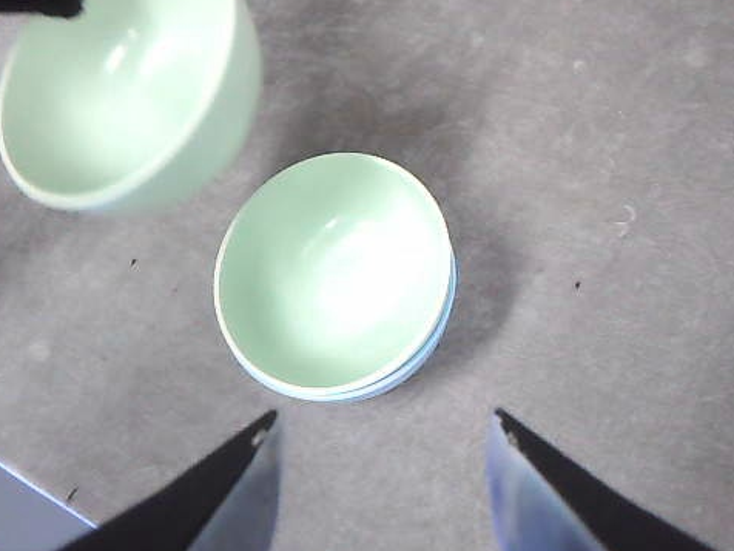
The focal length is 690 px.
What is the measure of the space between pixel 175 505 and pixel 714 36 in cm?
48.9

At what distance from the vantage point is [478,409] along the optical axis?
0.393 m

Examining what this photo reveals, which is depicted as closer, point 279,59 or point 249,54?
point 249,54

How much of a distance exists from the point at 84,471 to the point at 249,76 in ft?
0.866

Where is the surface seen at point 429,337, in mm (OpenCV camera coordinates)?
(32, 32, 356)

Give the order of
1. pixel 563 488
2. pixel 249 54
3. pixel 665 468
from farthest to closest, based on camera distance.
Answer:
pixel 665 468 → pixel 249 54 → pixel 563 488

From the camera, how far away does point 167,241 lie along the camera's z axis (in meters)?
0.496

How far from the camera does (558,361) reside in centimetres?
39.4

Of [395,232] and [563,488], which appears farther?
[395,232]

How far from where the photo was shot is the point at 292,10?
56.9cm

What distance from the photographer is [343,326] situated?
417 mm

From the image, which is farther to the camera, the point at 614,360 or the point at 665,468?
the point at 614,360

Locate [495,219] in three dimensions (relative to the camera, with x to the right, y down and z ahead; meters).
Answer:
(0.083, -0.036, 0.444)

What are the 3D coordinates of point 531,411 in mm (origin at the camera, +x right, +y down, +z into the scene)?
(92, 76, 385)

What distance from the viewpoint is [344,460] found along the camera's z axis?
1.307 ft

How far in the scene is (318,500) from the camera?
1.284ft

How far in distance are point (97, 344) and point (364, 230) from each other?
196 mm

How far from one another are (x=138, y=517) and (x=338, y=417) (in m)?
0.327

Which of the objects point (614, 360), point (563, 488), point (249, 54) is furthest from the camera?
point (614, 360)

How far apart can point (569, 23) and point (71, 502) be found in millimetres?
457

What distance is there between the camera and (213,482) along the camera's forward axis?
0.322 ft

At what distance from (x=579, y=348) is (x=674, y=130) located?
15.8cm

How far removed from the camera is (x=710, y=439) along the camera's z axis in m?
0.357
